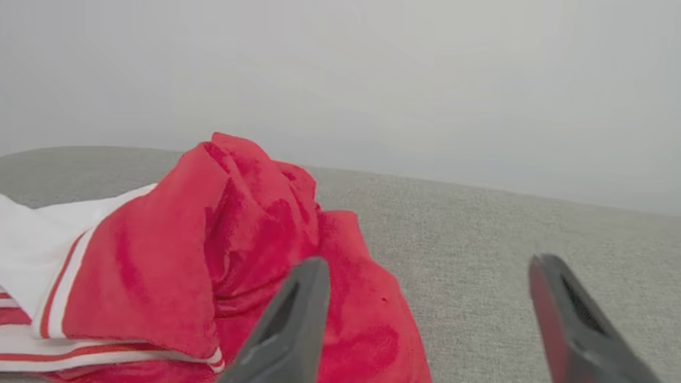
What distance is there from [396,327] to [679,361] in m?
0.171

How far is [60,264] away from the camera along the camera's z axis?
0.263m

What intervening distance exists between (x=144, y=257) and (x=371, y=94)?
0.318 meters

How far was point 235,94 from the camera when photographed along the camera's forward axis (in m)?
0.537

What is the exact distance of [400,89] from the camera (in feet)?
1.646

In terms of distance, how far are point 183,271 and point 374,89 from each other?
1.041 feet

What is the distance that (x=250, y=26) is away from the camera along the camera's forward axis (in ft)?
1.635

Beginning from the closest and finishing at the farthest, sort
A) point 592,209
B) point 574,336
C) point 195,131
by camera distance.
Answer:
point 574,336
point 592,209
point 195,131

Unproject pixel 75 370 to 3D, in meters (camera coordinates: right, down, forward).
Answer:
(-0.115, 0.079, 0.243)

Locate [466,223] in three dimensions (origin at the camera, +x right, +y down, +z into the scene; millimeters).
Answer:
(94, 25, 375)

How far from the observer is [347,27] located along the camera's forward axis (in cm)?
48.1

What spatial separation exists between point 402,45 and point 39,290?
1.145 ft

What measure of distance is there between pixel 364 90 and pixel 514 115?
15.3 cm

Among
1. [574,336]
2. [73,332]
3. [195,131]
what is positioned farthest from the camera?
[195,131]

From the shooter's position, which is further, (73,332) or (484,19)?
(484,19)

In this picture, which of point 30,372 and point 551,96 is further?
point 551,96

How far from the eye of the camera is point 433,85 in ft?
1.618

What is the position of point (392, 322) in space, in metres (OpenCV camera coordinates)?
(0.025, 0.063, 0.242)

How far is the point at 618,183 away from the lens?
0.508 metres

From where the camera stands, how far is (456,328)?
11.14 inches

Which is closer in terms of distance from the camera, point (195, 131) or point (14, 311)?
point (14, 311)

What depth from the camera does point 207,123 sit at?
558 mm

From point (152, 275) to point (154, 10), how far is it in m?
0.352
